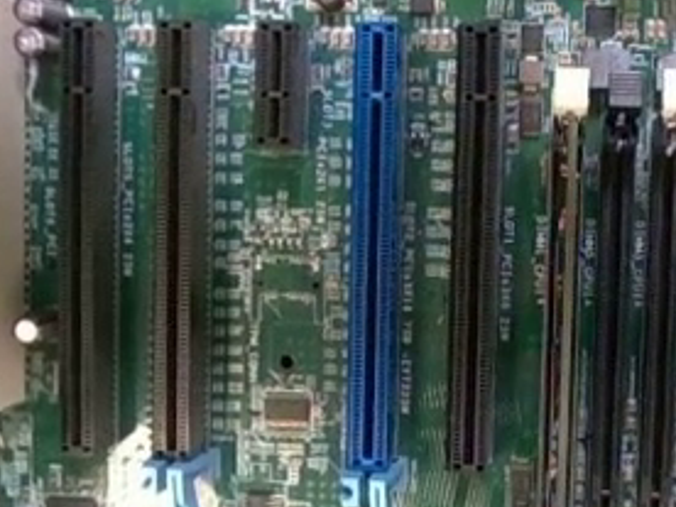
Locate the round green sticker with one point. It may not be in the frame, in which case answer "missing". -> missing
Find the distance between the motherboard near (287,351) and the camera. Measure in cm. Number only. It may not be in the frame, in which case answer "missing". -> 20.6
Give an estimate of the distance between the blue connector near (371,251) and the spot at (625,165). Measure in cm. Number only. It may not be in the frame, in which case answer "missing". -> 5.4
